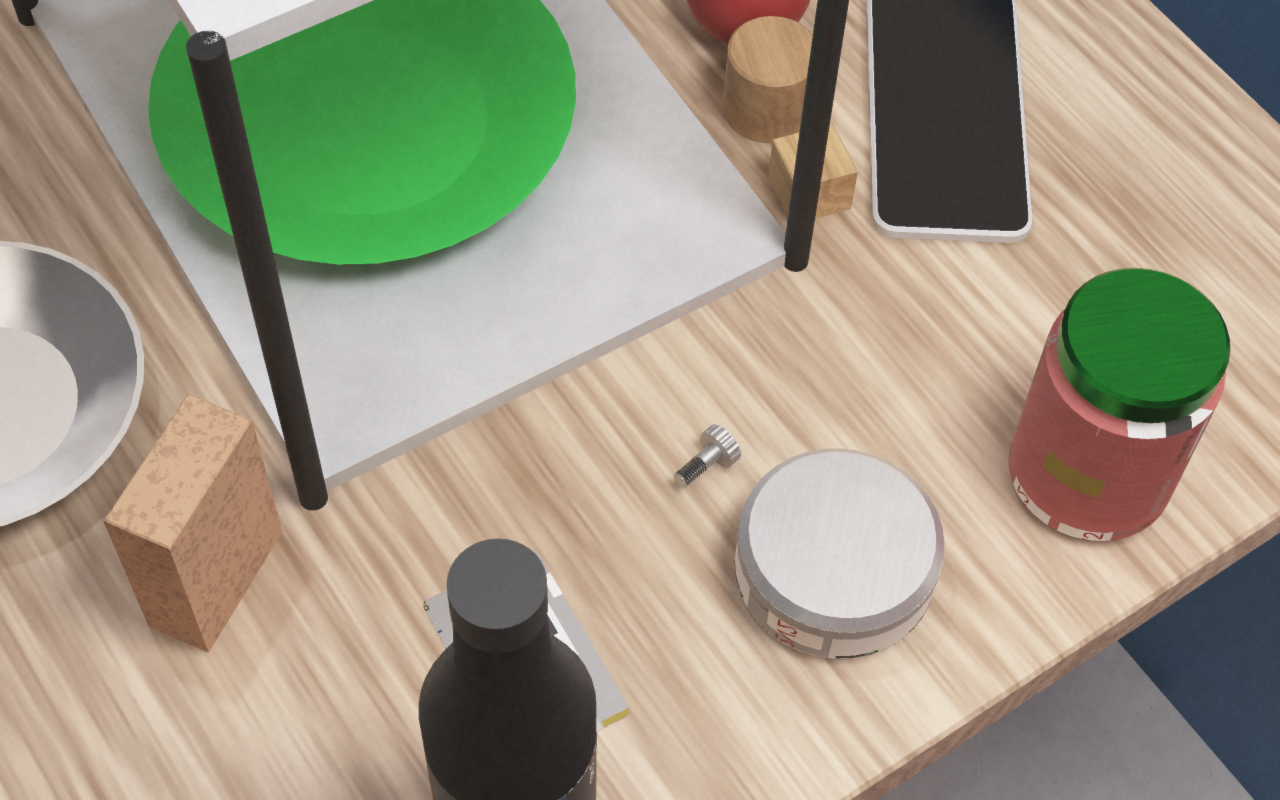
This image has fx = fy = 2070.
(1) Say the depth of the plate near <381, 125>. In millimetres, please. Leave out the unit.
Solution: 981
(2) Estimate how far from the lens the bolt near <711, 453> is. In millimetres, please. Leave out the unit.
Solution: 893
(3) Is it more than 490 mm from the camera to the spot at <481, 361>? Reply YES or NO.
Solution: YES
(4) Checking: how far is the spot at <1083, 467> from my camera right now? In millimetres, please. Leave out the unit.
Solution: 838
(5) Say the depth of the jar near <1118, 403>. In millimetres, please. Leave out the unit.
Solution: 798
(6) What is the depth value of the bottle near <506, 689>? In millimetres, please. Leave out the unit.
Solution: 646
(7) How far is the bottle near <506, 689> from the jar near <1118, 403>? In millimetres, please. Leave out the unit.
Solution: 287
